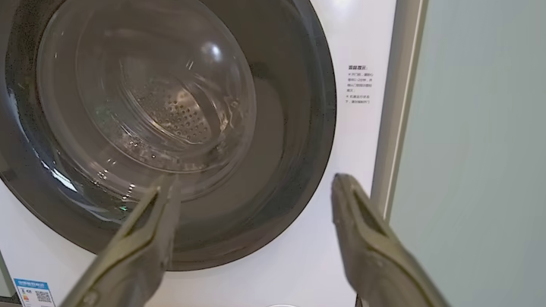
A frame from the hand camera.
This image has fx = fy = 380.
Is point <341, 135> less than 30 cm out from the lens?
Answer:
nope
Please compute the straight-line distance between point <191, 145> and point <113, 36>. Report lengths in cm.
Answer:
18.0 cm
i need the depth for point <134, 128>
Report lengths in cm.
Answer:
52.8 cm
